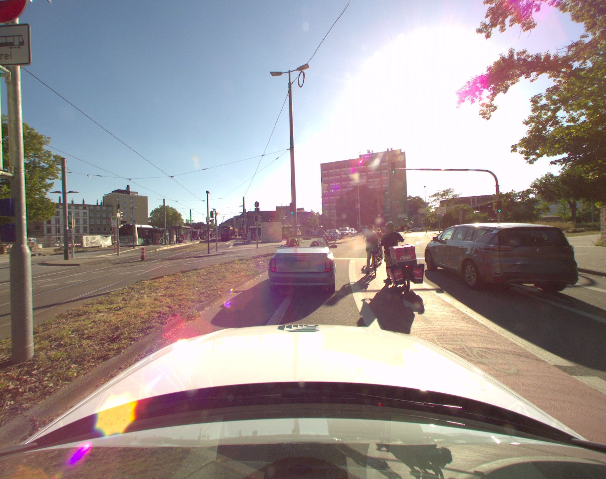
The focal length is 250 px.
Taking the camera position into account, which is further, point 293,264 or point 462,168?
point 462,168

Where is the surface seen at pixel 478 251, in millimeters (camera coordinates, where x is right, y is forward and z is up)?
(4184, 6199, -267)

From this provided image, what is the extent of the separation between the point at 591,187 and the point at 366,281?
14411 millimetres

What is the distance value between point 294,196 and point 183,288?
37.0ft

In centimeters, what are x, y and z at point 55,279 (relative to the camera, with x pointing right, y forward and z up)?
(-980, 966, -155)

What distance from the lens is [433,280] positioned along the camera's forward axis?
752 centimetres

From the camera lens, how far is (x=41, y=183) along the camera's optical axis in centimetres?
3899

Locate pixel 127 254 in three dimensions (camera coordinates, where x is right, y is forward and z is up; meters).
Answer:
(-16.22, 22.60, -1.29)

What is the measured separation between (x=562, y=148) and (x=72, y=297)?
21834 millimetres

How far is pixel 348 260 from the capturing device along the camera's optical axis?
41.4 ft

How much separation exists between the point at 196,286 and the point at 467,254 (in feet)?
23.0

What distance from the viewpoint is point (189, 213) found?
55274mm

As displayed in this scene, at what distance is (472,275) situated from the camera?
646cm

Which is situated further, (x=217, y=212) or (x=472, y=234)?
(x=217, y=212)

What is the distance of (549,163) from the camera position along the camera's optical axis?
1393 cm

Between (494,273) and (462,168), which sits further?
(462,168)

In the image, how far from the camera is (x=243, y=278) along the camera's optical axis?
7.60m

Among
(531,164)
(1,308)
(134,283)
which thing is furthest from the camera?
(531,164)

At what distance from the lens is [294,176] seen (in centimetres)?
1647

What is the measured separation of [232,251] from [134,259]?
23.0 ft

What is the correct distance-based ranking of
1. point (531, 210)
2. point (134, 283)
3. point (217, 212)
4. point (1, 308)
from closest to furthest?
point (1, 308) → point (134, 283) → point (217, 212) → point (531, 210)

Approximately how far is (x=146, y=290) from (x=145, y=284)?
874mm

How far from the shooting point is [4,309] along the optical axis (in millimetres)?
5517
